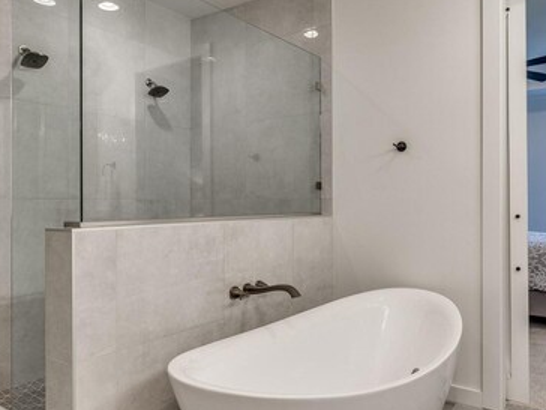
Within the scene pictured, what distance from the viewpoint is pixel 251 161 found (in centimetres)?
257

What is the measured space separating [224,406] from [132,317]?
57 cm

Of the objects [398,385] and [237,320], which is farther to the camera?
[237,320]

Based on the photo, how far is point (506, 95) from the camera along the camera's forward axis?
7.14ft

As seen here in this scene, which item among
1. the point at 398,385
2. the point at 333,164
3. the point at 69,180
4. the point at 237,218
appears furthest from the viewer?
the point at 333,164

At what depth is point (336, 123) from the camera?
277cm

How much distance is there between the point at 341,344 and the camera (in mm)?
2084

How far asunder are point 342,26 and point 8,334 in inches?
102

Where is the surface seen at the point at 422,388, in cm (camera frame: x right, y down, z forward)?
(46, 57, 133)

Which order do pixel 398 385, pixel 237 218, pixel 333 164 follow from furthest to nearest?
pixel 333 164 > pixel 237 218 > pixel 398 385

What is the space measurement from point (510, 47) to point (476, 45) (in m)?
0.18

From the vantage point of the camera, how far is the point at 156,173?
211 cm

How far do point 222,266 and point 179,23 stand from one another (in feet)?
4.19

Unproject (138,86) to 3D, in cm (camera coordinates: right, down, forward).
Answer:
(-61, -56, 218)

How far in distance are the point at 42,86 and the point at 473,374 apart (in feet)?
8.35

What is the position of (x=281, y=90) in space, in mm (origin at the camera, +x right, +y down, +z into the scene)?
(63, -697, 2711)

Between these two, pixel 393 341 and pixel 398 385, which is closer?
pixel 398 385

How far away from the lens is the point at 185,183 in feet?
7.20

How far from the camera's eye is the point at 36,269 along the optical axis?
2056mm

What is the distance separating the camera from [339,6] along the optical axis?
2.76 metres

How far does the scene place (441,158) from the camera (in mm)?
2328

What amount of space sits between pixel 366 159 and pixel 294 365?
4.27ft
